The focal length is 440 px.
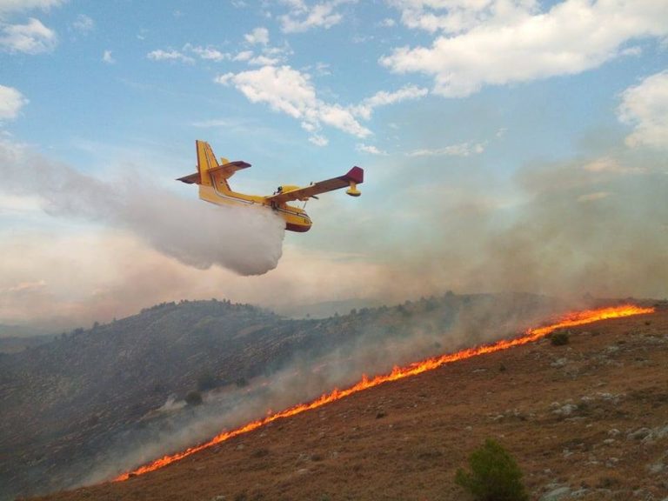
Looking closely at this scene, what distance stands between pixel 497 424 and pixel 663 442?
337 inches

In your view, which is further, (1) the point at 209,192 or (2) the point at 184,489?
(1) the point at 209,192

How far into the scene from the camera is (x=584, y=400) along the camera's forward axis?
2292 cm

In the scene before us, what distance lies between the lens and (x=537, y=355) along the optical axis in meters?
36.0

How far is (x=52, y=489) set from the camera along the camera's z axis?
165ft

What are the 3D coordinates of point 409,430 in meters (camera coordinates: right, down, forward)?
(4.27, 10.24, 24.95)

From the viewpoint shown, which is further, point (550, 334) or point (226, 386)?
point (226, 386)

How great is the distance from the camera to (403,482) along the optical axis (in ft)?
58.0

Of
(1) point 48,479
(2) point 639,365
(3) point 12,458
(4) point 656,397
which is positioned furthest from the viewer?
(3) point 12,458

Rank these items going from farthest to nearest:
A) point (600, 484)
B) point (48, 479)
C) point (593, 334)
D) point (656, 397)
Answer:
point (48, 479)
point (593, 334)
point (656, 397)
point (600, 484)

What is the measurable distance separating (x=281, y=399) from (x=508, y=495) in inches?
1647

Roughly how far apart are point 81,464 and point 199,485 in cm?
4287

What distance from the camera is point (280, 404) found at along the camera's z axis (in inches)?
2009

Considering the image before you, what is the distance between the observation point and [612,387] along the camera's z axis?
2436 centimetres

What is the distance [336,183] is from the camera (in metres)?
31.5

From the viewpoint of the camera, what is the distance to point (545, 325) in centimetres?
4972

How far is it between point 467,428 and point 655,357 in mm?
15847

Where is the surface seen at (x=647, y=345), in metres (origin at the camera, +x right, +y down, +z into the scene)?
(22.92, 6.96, 32.16)

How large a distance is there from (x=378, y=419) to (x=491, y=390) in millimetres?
8200

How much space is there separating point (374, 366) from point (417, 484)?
36418 millimetres

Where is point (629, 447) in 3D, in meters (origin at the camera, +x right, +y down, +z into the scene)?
(10.79, 7.20, 16.08)

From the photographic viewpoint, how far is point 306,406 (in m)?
43.6

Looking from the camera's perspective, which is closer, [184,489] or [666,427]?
[666,427]
